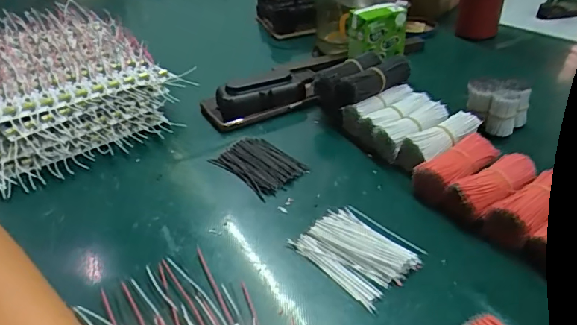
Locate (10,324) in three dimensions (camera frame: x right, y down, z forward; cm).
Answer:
(-14.1, 8.2, 22.9)

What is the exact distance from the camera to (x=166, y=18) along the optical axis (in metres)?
1.184

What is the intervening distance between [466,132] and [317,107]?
0.172 meters

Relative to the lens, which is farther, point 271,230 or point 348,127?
point 348,127

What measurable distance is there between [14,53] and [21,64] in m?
0.030

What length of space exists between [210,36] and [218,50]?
4.8 cm

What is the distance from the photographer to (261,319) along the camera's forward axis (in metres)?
0.320

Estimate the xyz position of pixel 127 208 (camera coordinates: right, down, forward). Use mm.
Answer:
(-154, 44, 430)

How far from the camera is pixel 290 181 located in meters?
0.447

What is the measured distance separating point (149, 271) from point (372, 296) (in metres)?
0.172

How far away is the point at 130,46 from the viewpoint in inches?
23.95

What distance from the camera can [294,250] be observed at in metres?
0.373

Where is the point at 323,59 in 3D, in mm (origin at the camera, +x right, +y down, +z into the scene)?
(48, -144, 630)

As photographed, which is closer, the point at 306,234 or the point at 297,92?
the point at 306,234

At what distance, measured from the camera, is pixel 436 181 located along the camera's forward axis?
15.63 inches

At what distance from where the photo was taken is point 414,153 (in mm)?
434

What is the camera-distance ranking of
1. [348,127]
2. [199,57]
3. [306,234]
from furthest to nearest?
[199,57]
[348,127]
[306,234]

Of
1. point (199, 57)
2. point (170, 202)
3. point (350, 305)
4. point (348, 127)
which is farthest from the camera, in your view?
point (199, 57)

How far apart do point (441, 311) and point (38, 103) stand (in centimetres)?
45.7

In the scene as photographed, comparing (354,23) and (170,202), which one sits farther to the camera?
(354,23)

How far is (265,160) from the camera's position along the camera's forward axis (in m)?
0.465

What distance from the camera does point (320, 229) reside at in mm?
385

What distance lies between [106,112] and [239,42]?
71.5 centimetres
